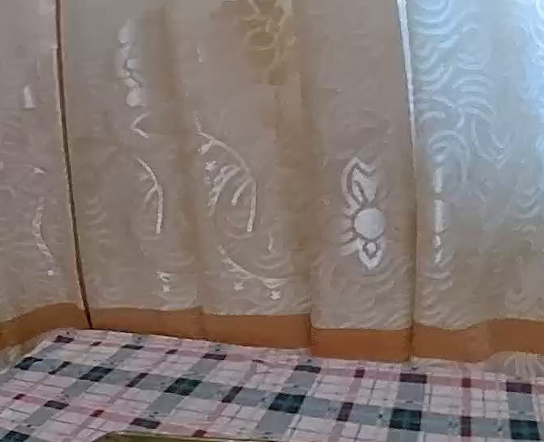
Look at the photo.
Query: What is the depth value of the point at x=270, y=61? I need it in cm. Number only.
Result: 37.5
Query: Seen from the camera, which is farther off, the point at x=18, y=305 or the point at x=5, y=395?
Result: point at x=18, y=305
Query: From the camera's viewpoint, is the point at x=269, y=379 closer in than the point at x=15, y=285?
Result: Yes.
